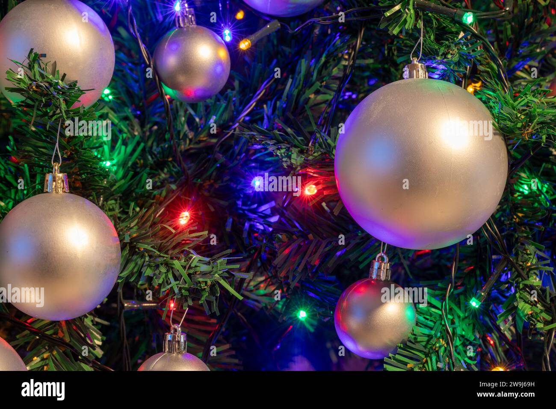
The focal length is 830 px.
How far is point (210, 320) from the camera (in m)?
0.492
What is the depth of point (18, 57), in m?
0.399
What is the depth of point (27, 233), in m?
0.380
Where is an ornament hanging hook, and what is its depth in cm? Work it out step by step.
Position in the image: (415, 62)
Endpoints: (413, 77), (422, 14)
Apparent span = sqrt((422 - 413)^2 + (77 - 14)^2) = 64 px
Actual span: about 3.2 cm
Depth = focal length * actual span / apparent span = 830 * 3.2 / 64 = 41.5 cm
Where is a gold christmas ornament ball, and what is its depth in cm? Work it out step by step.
Position in the image: (421, 164)
Endpoints: (339, 134), (501, 193)
Apparent span = sqrt((501 - 339)^2 + (193 - 134)^2) = 172 px
Actual span: about 7.8 cm
Depth = focal length * actual span / apparent span = 830 * 7.8 / 172 = 37.6 cm
